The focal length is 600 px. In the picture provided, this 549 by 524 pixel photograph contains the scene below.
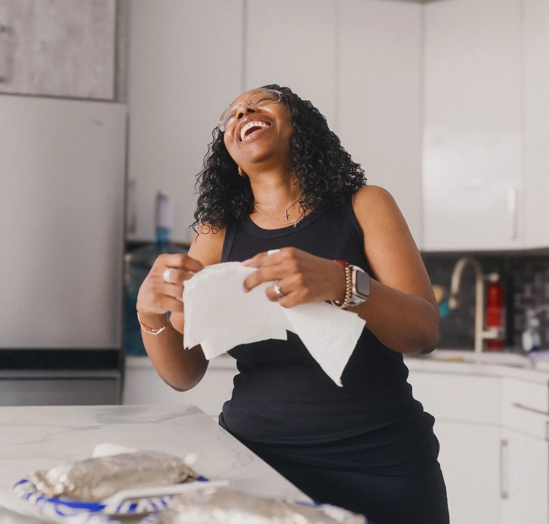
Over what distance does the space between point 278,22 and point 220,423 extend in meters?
2.07

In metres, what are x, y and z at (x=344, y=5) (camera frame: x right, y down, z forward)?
(0.31, -1.14, 2.65)

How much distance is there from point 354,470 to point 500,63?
2160 mm

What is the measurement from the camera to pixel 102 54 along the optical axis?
217 cm

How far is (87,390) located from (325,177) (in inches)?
50.2

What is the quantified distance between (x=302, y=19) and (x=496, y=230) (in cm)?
123

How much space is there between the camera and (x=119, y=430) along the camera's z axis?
2.80 feet

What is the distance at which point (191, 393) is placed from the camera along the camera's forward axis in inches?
84.4

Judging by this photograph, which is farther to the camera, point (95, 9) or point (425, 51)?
point (425, 51)

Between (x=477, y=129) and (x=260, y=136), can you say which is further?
(x=477, y=129)

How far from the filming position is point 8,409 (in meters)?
1.03

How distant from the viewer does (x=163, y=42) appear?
2.46m

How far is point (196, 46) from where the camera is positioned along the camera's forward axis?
2.49m

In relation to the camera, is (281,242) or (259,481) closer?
(259,481)

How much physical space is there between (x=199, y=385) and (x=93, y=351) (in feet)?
1.27

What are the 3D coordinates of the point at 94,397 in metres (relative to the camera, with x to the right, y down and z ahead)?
(-0.59, 0.45, 1.96)

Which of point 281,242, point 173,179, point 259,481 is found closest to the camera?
point 259,481

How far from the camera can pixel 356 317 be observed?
2.06ft

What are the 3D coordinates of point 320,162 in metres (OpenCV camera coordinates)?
(0.08, -0.18, 1.09)

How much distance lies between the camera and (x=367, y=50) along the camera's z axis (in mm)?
2660

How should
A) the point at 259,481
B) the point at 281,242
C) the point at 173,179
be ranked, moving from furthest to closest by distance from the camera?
1. the point at 173,179
2. the point at 281,242
3. the point at 259,481

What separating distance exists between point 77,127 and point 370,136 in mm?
1252

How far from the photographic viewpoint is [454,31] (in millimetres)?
2598
